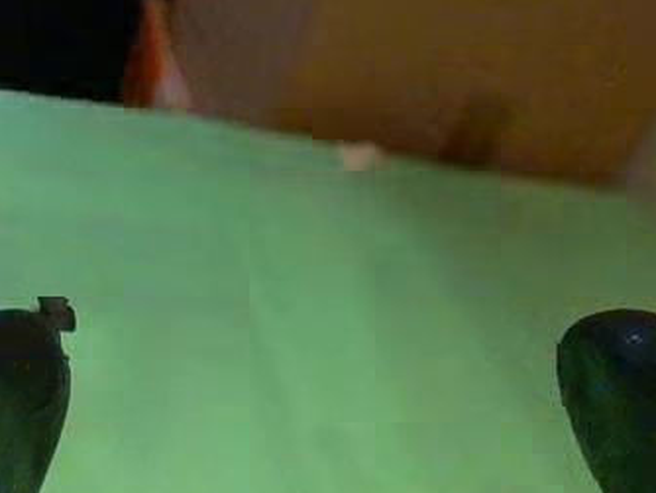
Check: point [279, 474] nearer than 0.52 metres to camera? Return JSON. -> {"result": true}
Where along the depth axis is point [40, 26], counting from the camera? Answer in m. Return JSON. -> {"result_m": 0.854}
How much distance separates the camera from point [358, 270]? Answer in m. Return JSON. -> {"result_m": 0.455}
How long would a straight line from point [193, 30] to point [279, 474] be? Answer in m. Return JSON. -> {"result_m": 0.551}
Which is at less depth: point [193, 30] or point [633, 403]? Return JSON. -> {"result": "point [633, 403]"}
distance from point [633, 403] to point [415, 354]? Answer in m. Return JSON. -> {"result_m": 0.328}
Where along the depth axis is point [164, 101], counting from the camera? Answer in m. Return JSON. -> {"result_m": 0.768}
